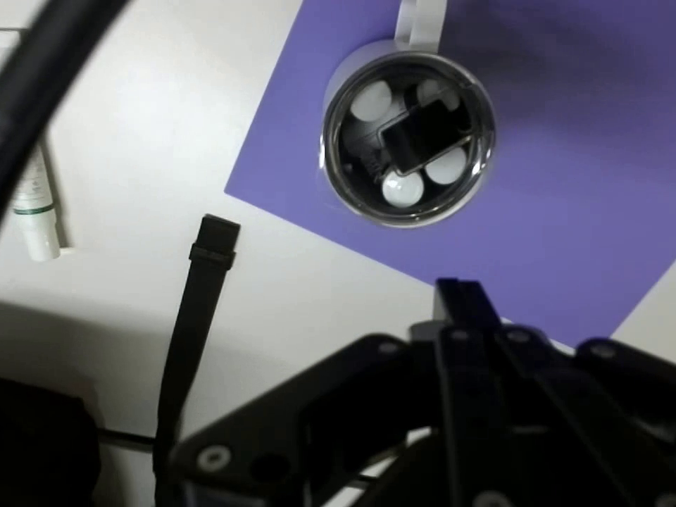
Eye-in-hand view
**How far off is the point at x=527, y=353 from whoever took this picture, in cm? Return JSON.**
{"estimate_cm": 11.8}

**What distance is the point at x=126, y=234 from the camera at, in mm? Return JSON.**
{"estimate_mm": 375}

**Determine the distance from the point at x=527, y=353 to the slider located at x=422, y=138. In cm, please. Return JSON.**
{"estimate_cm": 15.7}

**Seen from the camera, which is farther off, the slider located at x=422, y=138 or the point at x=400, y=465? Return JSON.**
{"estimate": "slider located at x=422, y=138"}

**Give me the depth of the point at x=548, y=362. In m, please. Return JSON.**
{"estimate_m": 0.112}

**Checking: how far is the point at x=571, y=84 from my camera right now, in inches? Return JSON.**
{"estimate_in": 12.9}

